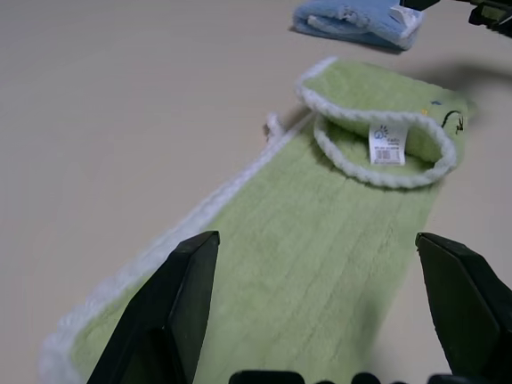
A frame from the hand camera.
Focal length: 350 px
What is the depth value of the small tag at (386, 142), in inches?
9.3 inches

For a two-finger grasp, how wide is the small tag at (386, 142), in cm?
2.5 centimetres

